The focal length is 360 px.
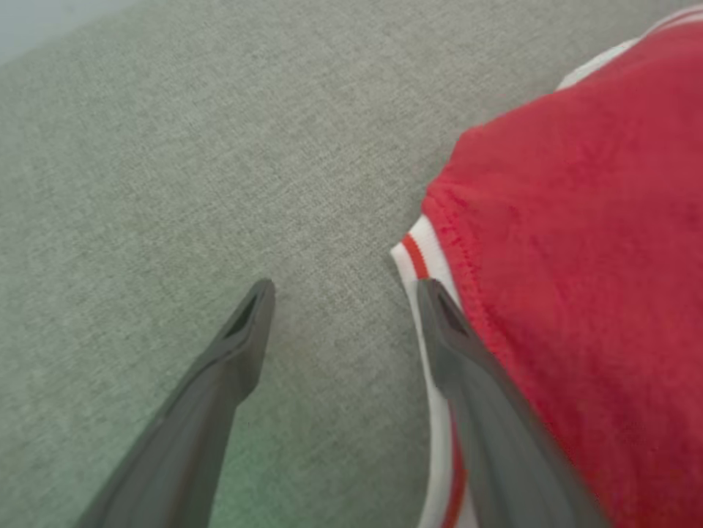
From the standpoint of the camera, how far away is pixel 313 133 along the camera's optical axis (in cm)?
13.2

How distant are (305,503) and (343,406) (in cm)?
2.6

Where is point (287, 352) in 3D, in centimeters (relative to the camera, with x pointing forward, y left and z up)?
(10.0, 1.8, -2.5)

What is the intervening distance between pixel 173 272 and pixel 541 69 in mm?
172

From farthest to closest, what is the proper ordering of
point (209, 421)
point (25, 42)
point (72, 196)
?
point (25, 42)
point (72, 196)
point (209, 421)

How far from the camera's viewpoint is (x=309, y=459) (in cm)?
9.0

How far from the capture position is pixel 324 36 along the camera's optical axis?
15.6cm

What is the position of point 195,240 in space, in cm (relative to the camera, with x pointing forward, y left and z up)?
(10.9, 4.9, 0.7)

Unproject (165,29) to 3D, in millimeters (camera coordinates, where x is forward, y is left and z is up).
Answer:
(152, 81, 101)

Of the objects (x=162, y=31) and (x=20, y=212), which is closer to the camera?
(x=20, y=212)

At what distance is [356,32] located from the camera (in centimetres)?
15.9

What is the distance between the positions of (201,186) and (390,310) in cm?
7.4

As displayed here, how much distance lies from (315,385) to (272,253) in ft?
0.138

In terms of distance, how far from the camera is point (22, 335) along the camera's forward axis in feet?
0.304

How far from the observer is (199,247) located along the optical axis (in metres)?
0.108

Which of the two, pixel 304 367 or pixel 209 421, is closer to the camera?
pixel 209 421

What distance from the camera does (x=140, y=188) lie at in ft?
0.377

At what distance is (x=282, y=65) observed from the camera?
0.479 feet

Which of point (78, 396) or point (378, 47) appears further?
point (378, 47)

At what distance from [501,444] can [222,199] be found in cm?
10.3

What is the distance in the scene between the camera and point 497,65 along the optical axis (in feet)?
0.518

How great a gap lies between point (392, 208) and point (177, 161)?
0.247ft

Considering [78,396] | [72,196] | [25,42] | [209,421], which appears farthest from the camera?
[25,42]
